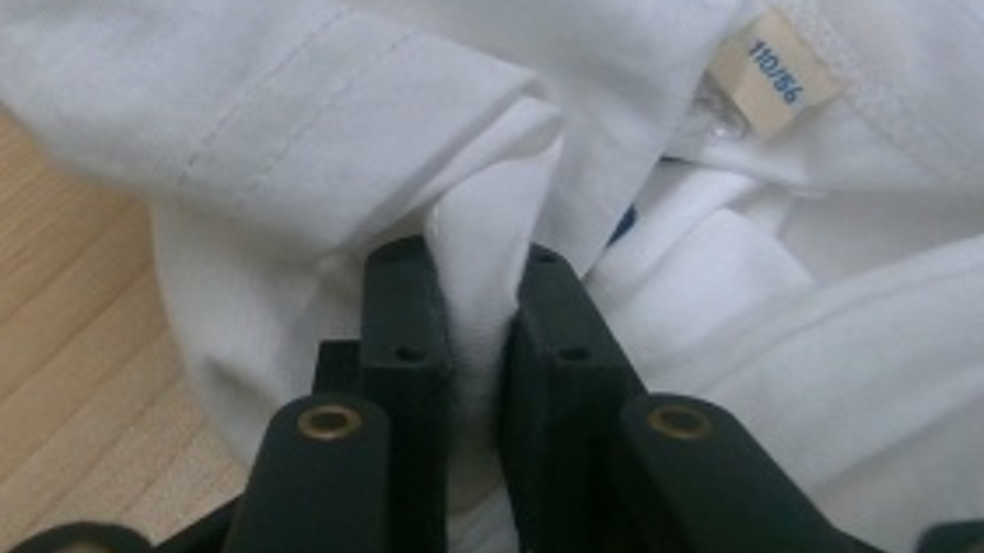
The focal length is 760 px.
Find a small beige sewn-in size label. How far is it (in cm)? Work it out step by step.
Pixel: (772, 75)
Edge pixels: (736, 103), (807, 46)
Size in pixels = sqrt((807 - 736)**2 + (103 - 46)**2) = 91 px
Real size ~ 1.1 cm
Depth = focal length * real size / size in pixels = 760 * 1.1 / 91 = 9.2 cm
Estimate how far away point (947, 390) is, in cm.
8.6
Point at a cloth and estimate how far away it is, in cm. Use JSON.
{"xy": [362, 40], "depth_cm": 8.4}
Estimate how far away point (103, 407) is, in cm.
12.1
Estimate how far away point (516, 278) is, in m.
0.088
